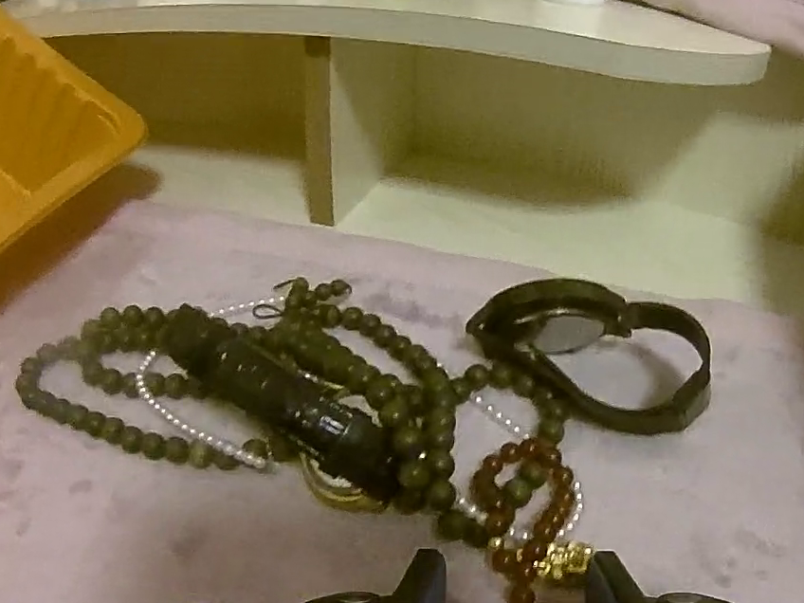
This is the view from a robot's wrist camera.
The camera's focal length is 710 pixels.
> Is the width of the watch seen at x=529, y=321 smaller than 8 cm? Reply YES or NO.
YES
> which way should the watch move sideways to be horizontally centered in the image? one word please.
left
